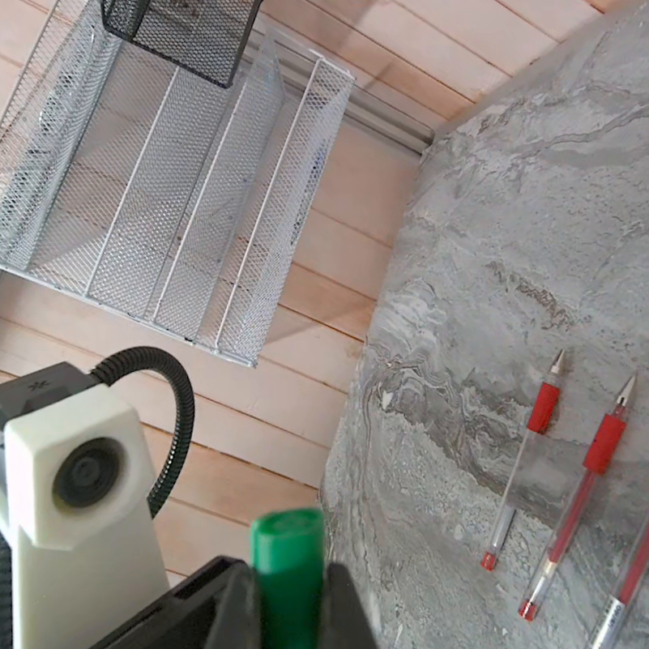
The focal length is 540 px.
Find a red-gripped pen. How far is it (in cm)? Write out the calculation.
Pixel: (600, 452)
Edges: (527, 620), (635, 374)
Span in the image = sqrt((635 - 527)^2 + (620 - 374)^2) = 269 px
Actual span ≈ 14.1 cm
Depth = focal length * actual span / span in the image = 540 * 14.1 / 269 = 28.3 cm
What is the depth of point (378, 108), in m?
0.71
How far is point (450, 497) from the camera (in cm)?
41.2
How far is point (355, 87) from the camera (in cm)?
70.8
